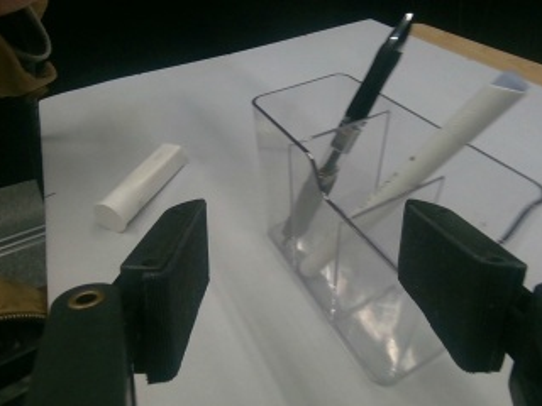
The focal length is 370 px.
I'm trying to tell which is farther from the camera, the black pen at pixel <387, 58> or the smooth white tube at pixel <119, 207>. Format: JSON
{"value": "smooth white tube"}
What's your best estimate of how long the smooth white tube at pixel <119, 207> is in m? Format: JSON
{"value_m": 0.092}
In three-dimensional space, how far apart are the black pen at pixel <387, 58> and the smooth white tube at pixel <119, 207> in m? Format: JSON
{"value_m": 0.197}
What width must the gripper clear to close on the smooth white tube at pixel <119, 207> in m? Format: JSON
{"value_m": 0.023}
